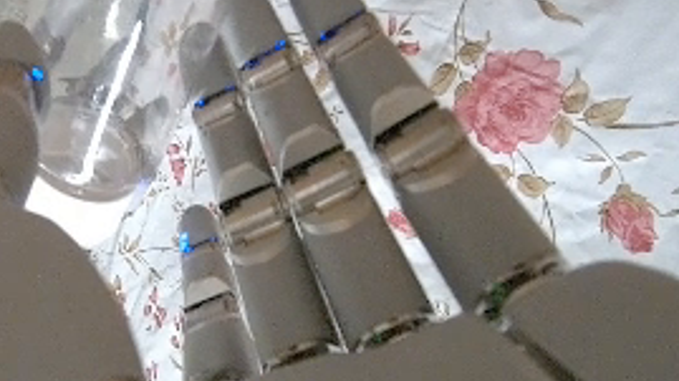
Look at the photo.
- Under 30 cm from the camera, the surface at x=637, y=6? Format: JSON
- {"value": false}
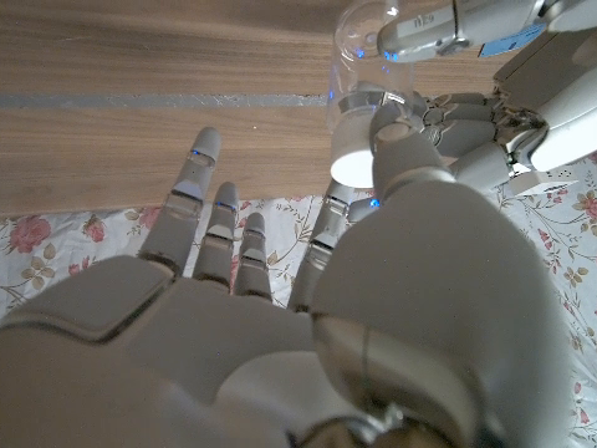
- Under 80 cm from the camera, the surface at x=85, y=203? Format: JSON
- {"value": true}
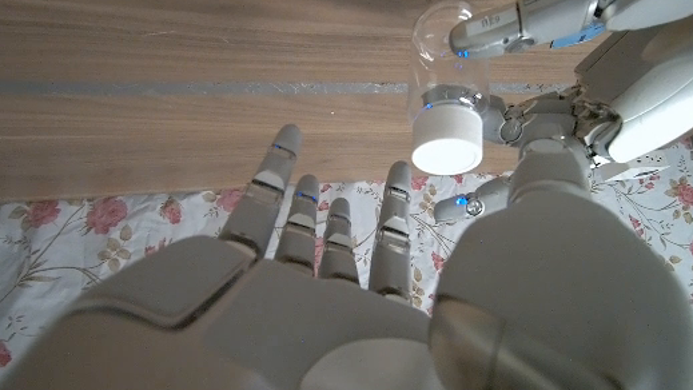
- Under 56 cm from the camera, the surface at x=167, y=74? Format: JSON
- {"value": true}
